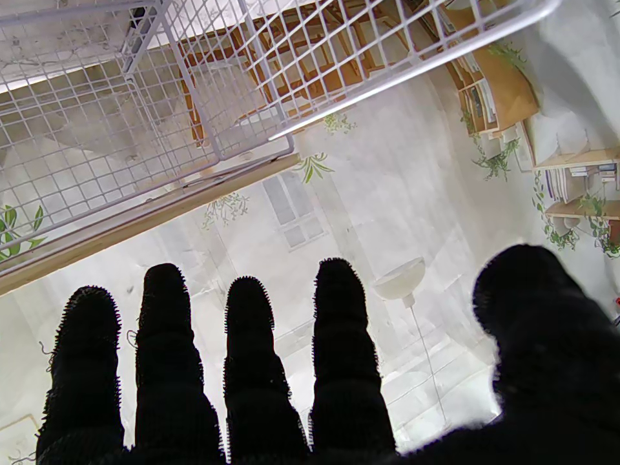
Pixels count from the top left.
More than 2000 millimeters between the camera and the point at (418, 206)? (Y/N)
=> N
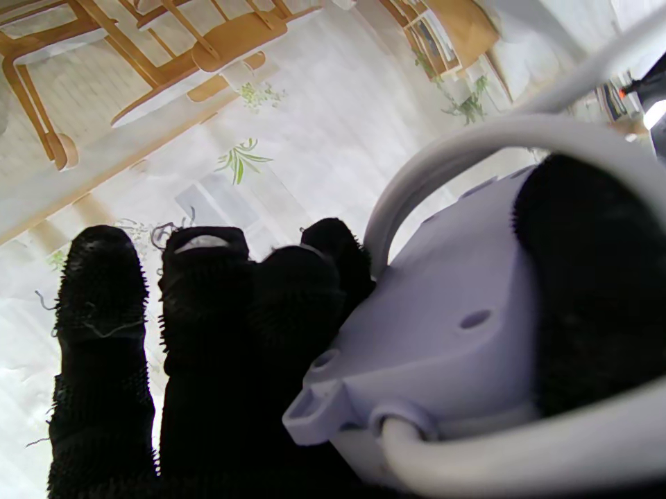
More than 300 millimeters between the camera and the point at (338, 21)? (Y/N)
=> Y
